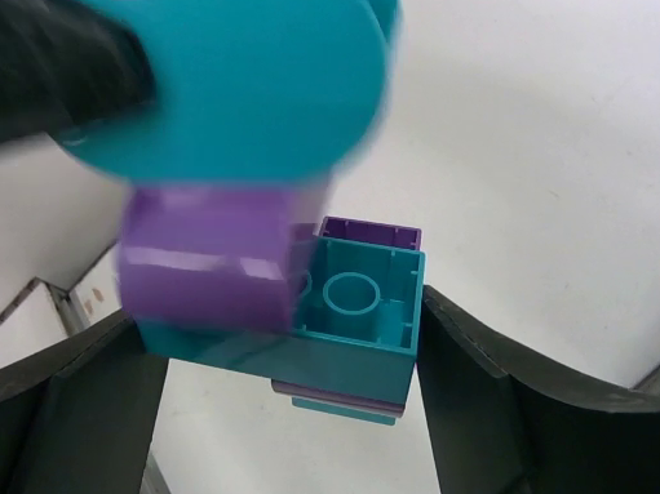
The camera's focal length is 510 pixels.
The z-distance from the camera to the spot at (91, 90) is 7.8cm.
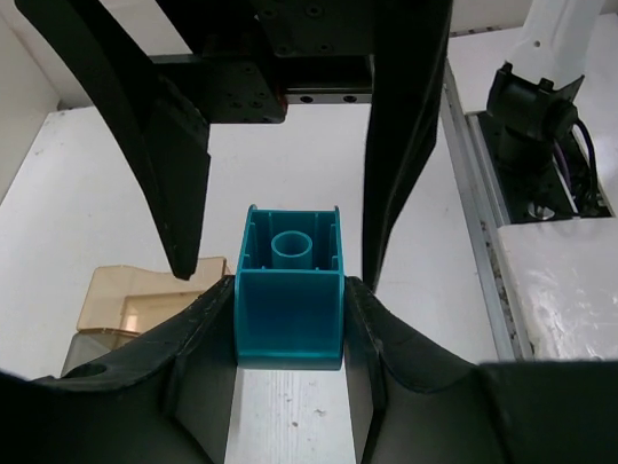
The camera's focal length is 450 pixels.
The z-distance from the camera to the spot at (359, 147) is 65.4cm.
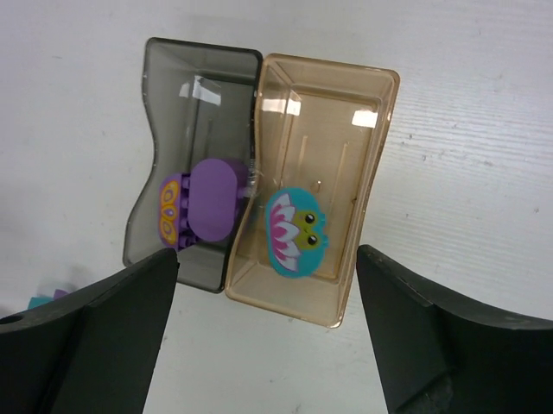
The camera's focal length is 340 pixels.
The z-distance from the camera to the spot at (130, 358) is 10.2cm.
